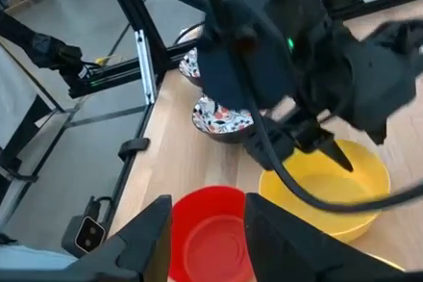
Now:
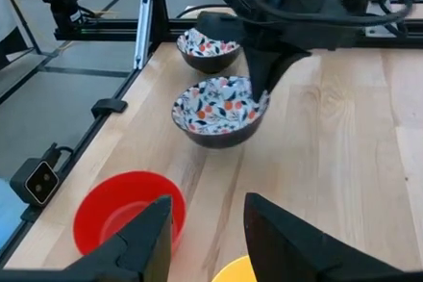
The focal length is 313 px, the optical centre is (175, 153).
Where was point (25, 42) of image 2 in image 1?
[48, 106]
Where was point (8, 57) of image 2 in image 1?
[36, 124]
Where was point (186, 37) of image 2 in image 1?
[186, 60]
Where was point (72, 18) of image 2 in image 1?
[80, 75]
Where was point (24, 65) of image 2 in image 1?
[52, 127]
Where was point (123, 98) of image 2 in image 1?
[144, 135]
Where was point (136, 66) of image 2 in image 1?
[149, 101]
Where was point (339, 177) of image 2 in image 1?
[378, 153]
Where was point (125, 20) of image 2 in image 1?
[127, 62]
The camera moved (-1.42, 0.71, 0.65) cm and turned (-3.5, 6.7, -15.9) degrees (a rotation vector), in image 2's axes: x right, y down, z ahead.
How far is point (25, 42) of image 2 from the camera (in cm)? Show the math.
Same point in image 1: (48, 106)
Lens distortion: small
Corrected for the turn = (48, 106) rotated by (3.5, -6.7, 15.9) degrees = (23, 43)
Parallax in x = 23 − 25 = -2 px, too small to triangulate
Depth by eye ≈ 261.6 cm
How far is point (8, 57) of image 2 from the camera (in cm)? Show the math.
Same point in image 1: (36, 124)
Lens distortion: small
Corrected for the turn = (36, 124) rotated by (3.5, -6.7, 15.9) degrees = (5, 57)
Parallax in x = 5 − 8 = -3 px, too small to triangulate
Depth by eye ≈ 246.9 cm
